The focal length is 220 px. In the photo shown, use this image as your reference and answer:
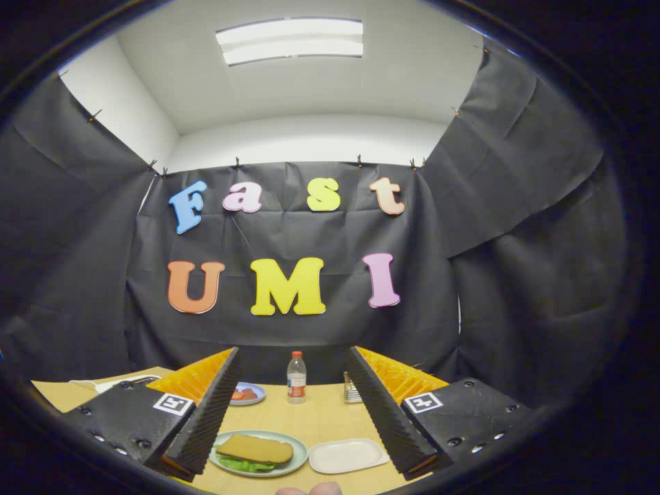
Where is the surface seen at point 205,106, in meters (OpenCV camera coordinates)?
(-1.263, -1.789, 1.627)

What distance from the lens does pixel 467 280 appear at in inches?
38.54

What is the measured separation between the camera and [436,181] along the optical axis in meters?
1.20

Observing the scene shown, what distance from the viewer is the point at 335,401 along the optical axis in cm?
59.3

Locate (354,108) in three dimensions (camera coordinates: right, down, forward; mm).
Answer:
(337, -1782, 1996)

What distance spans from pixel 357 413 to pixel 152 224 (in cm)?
144.7

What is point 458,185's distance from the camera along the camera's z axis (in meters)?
1.01

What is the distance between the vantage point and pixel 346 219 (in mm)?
1235

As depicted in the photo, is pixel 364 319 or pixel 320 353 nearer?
pixel 320 353

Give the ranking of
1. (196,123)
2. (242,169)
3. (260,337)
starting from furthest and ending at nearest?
(196,123)
(242,169)
(260,337)

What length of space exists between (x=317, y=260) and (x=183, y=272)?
723 mm

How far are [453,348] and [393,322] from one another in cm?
41.2

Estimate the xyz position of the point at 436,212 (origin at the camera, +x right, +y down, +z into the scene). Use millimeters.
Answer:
(662, -243, 1234)

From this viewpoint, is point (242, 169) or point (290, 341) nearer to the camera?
point (290, 341)

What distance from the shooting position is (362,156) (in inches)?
56.99

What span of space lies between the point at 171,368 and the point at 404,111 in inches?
131.01

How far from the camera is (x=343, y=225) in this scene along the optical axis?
4.010ft

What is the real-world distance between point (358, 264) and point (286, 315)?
46.6cm

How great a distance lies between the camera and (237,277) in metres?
1.03

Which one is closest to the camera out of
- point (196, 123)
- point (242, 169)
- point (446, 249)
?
point (446, 249)

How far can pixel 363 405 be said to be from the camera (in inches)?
21.12

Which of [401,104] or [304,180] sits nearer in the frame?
[304,180]

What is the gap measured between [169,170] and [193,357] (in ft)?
4.78
